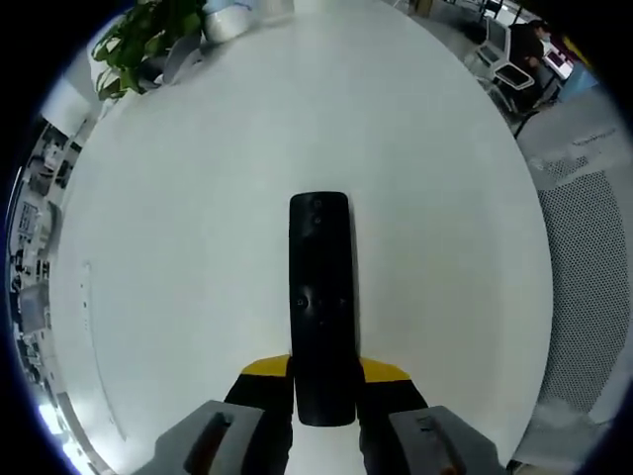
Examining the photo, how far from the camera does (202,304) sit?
0.136 metres

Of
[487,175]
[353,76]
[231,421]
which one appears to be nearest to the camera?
[231,421]

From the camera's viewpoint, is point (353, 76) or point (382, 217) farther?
point (353, 76)

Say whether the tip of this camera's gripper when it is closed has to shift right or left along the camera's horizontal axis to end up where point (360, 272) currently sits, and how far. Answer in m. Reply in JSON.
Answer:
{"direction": "right", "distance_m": 0.024}

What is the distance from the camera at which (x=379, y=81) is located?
0.549 ft

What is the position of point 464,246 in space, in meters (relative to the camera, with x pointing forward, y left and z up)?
(0.133, -0.104, 0.005)

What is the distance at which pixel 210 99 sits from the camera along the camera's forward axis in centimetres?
17.9

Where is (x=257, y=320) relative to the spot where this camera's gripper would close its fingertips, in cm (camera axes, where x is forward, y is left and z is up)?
(0.8, 4.5, 0.5)

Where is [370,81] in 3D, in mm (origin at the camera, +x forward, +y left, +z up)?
(168, -48, 188)

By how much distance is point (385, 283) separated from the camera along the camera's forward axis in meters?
0.132

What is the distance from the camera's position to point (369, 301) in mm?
131

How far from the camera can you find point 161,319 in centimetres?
13.5

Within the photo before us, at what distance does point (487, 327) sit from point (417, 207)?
0.363 ft

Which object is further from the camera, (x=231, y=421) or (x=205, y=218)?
(x=205, y=218)

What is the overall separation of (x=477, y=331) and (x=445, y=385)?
48 mm

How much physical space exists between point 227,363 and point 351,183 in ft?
0.533

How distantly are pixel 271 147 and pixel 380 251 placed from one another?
0.400ft

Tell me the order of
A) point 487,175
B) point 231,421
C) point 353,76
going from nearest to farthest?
point 231,421 < point 487,175 < point 353,76

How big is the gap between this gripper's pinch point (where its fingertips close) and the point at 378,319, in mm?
37

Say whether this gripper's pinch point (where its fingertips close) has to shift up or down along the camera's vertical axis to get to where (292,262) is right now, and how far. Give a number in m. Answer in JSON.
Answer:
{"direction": "up", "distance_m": 0.045}

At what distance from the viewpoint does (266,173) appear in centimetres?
15.1

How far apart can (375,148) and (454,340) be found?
0.524 ft

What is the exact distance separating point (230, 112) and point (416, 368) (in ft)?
0.951

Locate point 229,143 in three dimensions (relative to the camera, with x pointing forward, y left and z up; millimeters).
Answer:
(160, 90, 102)

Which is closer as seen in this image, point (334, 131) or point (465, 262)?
point (465, 262)

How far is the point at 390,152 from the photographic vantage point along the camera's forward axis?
149 millimetres

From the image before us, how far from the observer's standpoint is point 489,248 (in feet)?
0.431
